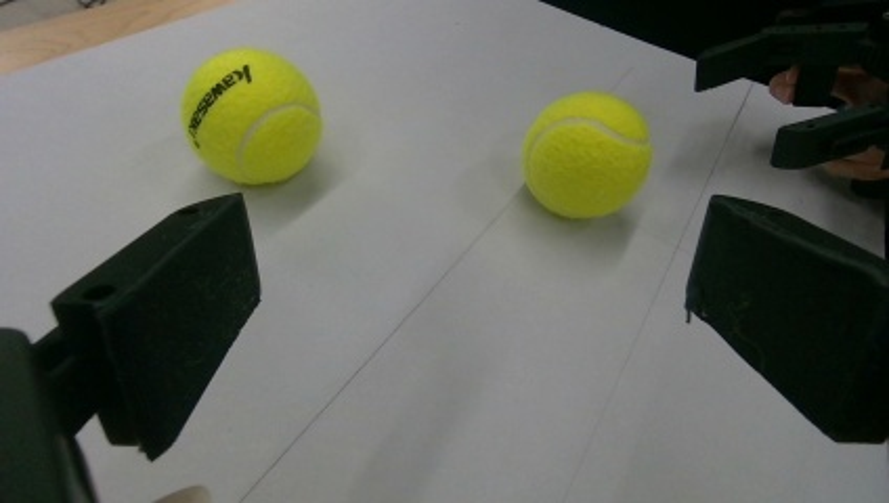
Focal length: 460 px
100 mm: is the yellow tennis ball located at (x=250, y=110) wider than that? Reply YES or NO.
NO
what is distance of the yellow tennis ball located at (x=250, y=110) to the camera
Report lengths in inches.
7.9 in
